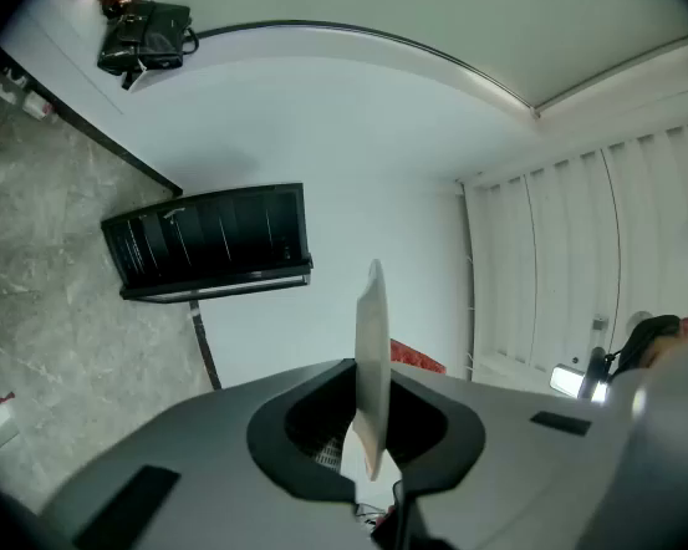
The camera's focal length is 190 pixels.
**Which is at a greater distance from the camera, point <479, 314> or point <264, 148>?**
That would be point <479, 314>.

**Which is at a greater distance from the camera, point <516, 331> or point <432, 108>?**
That would be point <516, 331>.

**Give me the range from the camera to point <492, 240>. Roughly is fine.**
Somewhere near 1.6 m.

**Could you estimate how far point <275, 298> is from the camera? Roughly is fine.**
Around 1.5 m.

**How far does the camera sit from point <385, 248>? Roughly is fine.**
Close to 1.6 m.

